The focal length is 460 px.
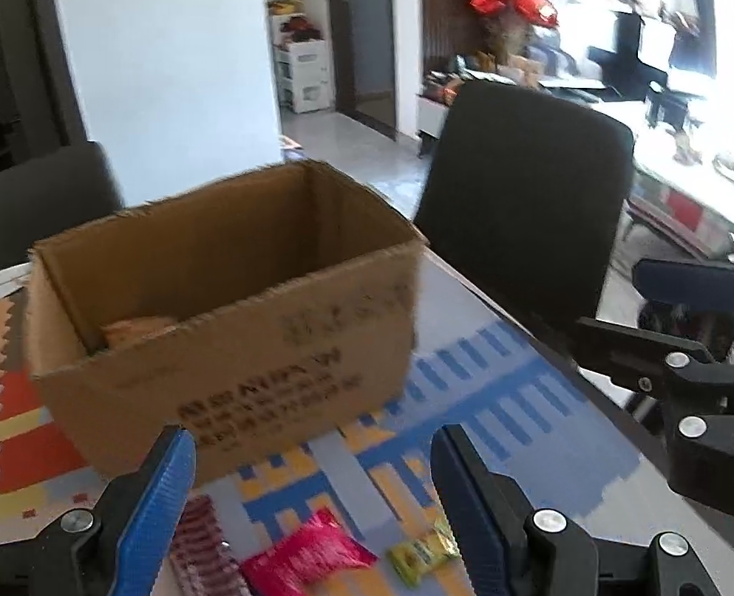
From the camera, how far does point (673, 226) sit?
163.6cm

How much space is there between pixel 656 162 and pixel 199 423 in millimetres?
2224

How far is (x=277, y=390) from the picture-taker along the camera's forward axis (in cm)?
26.8

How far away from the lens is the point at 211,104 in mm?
1264

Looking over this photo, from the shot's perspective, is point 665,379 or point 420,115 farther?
point 420,115

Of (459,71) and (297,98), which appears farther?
(297,98)

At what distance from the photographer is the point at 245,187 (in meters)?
0.336

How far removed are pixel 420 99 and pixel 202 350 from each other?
253.5 cm

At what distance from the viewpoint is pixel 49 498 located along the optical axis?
267 mm

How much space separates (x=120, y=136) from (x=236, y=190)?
43.91 inches

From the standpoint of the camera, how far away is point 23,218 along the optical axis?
59.4cm

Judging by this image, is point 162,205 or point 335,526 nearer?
point 335,526

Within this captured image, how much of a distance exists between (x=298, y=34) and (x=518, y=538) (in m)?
3.866

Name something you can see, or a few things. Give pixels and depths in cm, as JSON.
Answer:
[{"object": "cardboard box", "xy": [230, 326], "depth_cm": 21.9}]

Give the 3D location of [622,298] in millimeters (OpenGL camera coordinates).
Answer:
(1043, 10, -1638)

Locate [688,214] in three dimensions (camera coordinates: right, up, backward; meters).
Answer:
(1.378, 0.363, -1.556)

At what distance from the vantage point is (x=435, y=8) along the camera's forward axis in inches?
85.56

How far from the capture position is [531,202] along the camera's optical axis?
733mm
